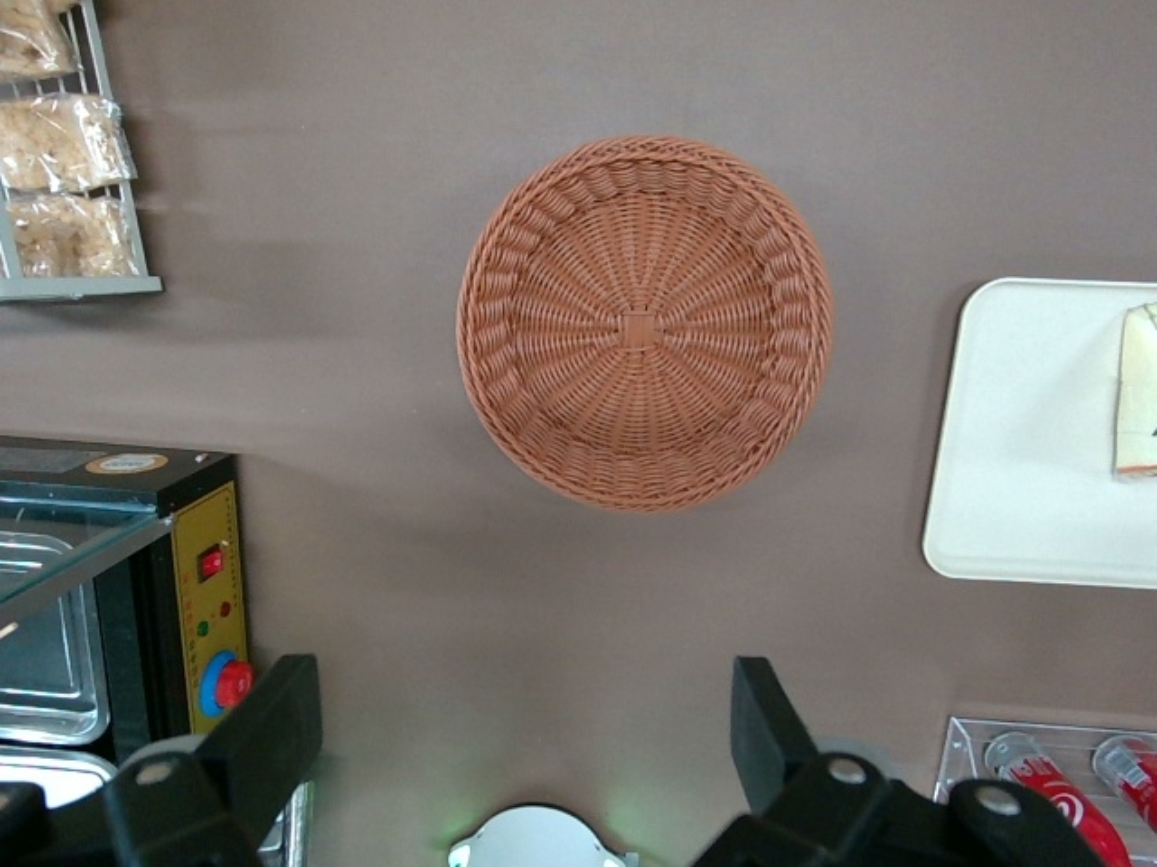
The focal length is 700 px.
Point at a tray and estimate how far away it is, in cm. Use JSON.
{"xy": [1031, 434], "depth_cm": 60.1}
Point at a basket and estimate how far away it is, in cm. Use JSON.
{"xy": [644, 320], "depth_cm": 58.8}
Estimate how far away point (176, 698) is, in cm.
58.7
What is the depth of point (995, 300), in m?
0.575
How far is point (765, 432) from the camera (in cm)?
57.0
